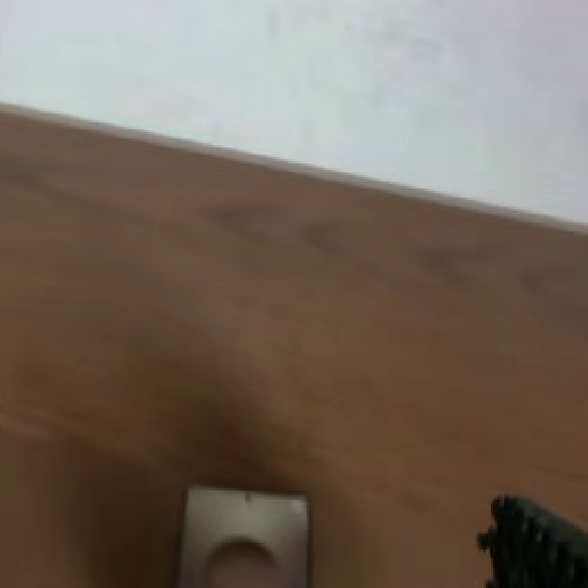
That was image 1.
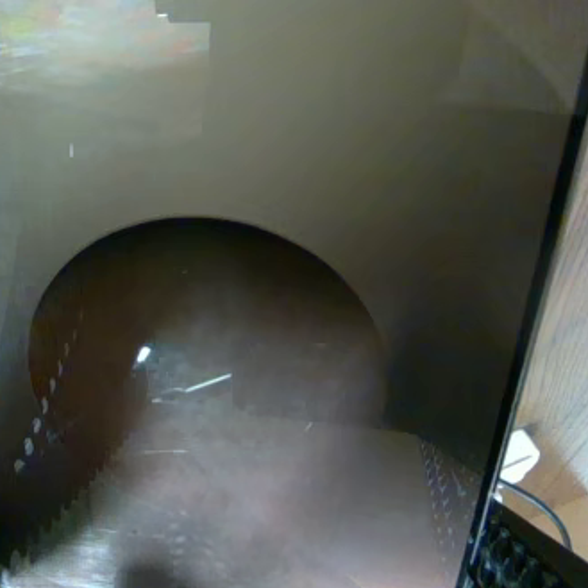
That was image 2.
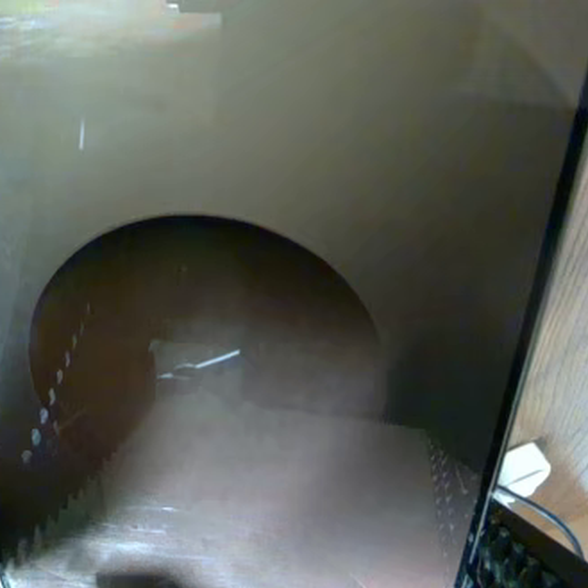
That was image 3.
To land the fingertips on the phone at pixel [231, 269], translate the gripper 0.0 centimetres to the right, 4.4 centimetres up and 0.2 centimetres forward.
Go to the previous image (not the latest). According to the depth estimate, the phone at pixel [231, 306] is 7.6 centimetres from the camera.
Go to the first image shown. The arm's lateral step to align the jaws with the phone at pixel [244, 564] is 0.5 centimetres to the right.
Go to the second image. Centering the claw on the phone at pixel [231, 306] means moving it 0.0 centimetres to the right and 4.1 centimetres up.
